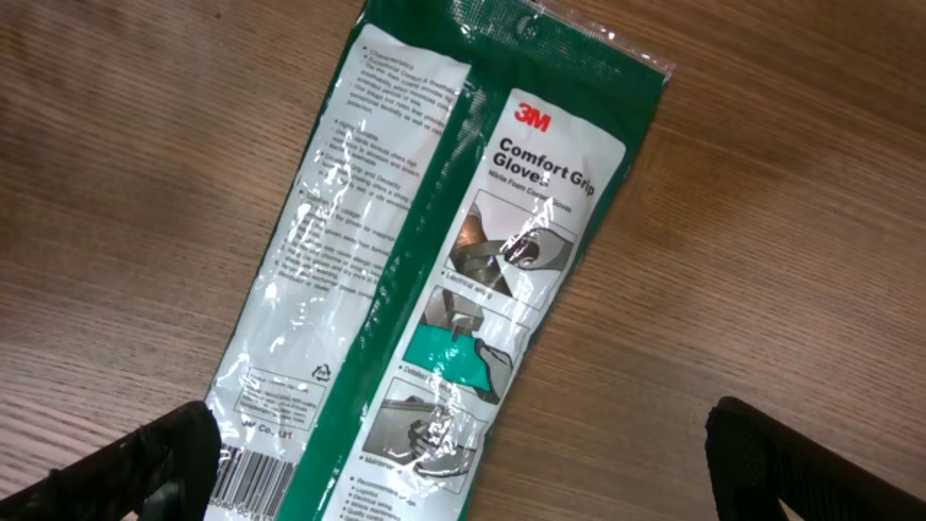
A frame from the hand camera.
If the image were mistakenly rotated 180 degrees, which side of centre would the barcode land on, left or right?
Right
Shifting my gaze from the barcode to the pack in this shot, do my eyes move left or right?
Right
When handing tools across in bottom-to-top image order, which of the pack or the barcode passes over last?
The pack
